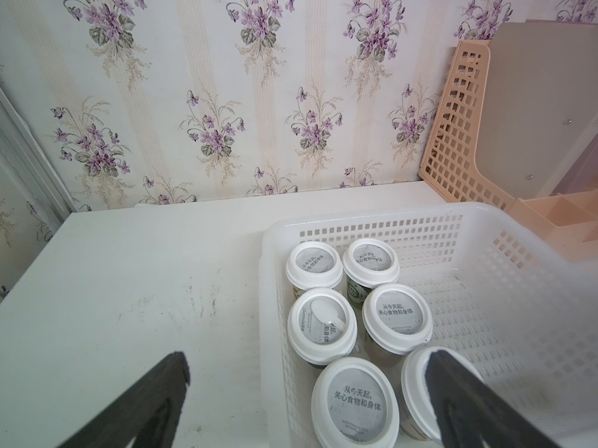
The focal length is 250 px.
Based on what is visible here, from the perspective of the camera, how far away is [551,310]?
0.934 ft

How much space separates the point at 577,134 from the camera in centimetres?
34.8

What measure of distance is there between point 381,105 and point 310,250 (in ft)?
1.276

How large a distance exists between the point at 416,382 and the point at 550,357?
0.699 feet

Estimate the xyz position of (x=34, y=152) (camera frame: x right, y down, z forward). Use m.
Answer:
(-0.475, -0.122, 0.470)

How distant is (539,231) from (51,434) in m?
0.653

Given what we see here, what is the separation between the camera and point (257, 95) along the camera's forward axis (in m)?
0.494

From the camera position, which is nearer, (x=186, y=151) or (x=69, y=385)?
(x=69, y=385)

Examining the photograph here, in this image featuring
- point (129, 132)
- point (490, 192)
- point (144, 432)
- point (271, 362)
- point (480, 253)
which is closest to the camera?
point (144, 432)

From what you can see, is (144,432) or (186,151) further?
(186,151)

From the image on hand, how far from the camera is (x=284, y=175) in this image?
0.594 m

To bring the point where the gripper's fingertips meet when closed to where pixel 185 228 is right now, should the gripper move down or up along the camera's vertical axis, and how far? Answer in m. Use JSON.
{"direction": "up", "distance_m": 0.041}

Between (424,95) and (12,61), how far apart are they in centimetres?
74.4

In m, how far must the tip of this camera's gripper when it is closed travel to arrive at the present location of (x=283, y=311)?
0.180

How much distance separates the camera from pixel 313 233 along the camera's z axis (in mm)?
344

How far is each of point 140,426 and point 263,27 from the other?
52.3cm

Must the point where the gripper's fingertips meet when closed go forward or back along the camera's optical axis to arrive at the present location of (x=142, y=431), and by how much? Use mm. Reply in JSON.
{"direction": "back", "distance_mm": 21}

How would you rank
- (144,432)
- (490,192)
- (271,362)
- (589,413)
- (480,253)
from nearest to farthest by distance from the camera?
(144,432) → (271,362) → (589,413) → (480,253) → (490,192)

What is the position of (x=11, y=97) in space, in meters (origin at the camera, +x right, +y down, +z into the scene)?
(-0.481, -0.200, 0.437)

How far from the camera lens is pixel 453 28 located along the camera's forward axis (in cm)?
48.2

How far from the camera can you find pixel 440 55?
1.654 ft

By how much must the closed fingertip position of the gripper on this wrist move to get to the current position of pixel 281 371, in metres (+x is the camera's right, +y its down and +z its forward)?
(-0.018, 0.062, 0.108)

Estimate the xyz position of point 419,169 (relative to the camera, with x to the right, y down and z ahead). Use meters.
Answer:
(0.317, -0.135, 0.647)

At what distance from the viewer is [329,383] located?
213 mm

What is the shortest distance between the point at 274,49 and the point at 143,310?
458 millimetres

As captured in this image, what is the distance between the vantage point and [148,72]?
44.8 cm

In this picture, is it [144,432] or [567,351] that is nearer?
[144,432]
